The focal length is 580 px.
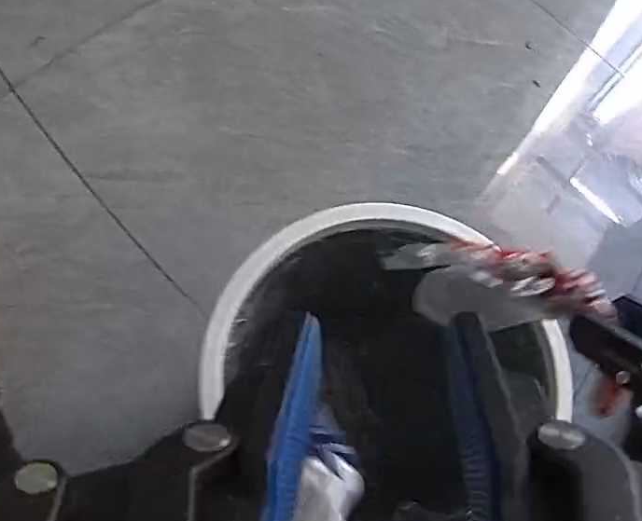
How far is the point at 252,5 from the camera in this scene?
79.2 centimetres

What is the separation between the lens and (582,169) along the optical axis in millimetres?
801

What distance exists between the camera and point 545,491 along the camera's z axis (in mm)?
72

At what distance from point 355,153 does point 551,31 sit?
491 millimetres

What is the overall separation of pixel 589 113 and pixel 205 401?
0.796m

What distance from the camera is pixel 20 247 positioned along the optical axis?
59.7 cm

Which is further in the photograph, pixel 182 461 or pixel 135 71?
pixel 135 71

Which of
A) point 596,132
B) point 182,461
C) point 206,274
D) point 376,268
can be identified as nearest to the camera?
point 182,461

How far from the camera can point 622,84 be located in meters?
0.898

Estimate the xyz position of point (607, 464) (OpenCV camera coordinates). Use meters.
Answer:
(0.038, 0.030, 0.069)

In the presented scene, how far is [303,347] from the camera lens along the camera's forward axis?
0.107m

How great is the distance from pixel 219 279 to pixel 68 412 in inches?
8.89

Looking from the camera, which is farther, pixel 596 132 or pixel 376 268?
pixel 596 132

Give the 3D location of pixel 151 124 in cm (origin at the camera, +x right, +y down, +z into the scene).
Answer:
(-21.6, -16.5, 68.6)

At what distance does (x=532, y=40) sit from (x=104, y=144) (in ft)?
2.334

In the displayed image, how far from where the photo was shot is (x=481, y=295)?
22.0cm

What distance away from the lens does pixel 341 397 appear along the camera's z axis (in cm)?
48.4

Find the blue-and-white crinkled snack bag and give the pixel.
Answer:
(322, 502)
